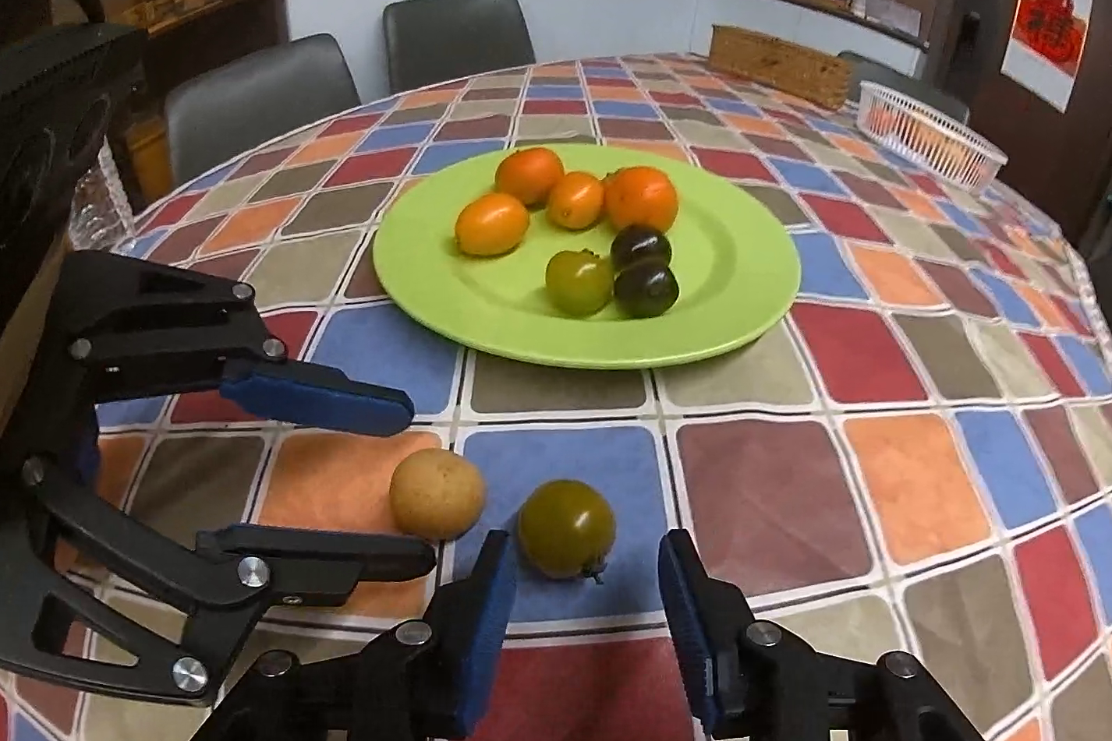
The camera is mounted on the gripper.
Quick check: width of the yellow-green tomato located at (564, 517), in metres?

0.027 m

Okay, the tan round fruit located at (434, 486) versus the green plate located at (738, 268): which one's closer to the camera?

the tan round fruit

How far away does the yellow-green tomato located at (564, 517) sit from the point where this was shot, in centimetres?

12.6 cm

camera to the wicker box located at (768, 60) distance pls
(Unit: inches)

24.6 in

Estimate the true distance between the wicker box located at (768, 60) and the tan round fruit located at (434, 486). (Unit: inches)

34.6 in

